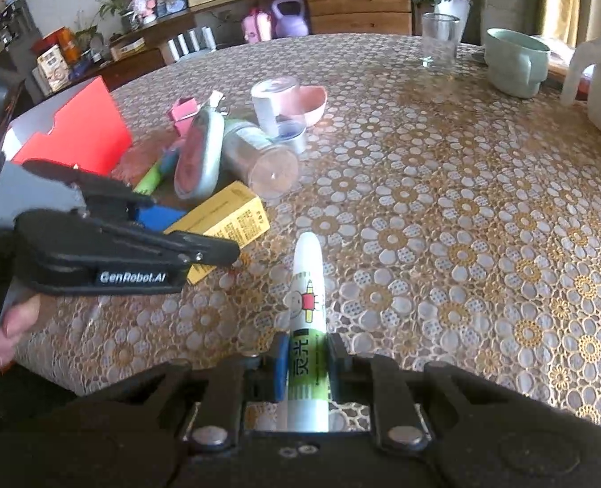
Q: closest to cam between the red box near (75, 133) and the surface at (45, 291)?
A: The surface at (45, 291)
Q: How far is the surface at (45, 291) to the red box near (75, 133)?
A: 28.0 centimeters
Q: Based on this photo, what's the distance between the surface at (260, 295) and the surface at (309, 395)?
A: 9.9 centimeters
Q: How far from the camera would you say the surface at (393, 242) is?
A: 21.4 centimeters
Q: What's the distance from my viewpoint to the surface at (434, 56)?
A: 37.2 centimeters
Q: If you measured from the camera, would the surface at (260, 295) or the surface at (312, 32) be closer?
A: The surface at (260, 295)
